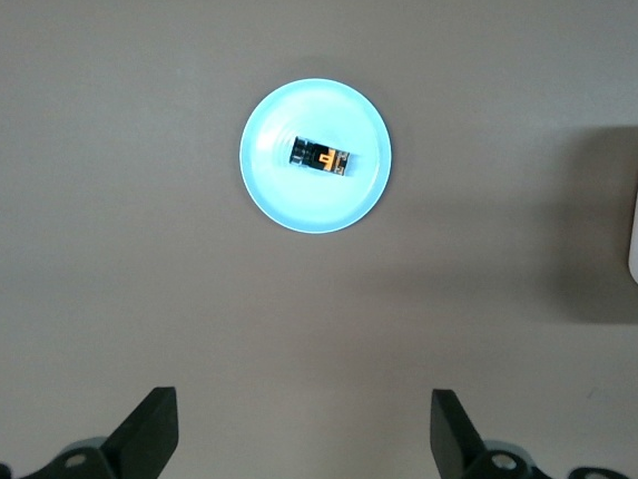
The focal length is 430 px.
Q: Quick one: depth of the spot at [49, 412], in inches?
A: approximately 24.8 inches
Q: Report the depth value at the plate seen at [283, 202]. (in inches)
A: approximately 21.9 inches
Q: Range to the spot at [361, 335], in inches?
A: approximately 23.1 inches
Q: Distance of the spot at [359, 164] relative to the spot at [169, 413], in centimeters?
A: approximately 43.7 centimeters
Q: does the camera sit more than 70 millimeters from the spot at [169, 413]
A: yes
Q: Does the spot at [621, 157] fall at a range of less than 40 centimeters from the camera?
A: no
